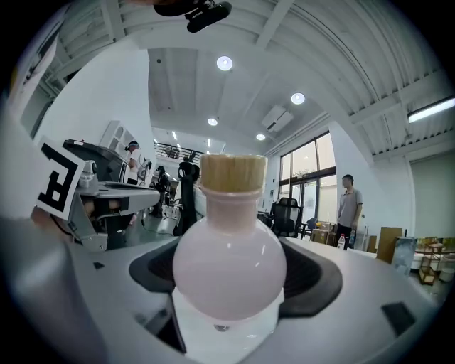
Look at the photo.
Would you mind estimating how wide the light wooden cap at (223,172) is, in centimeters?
2.1

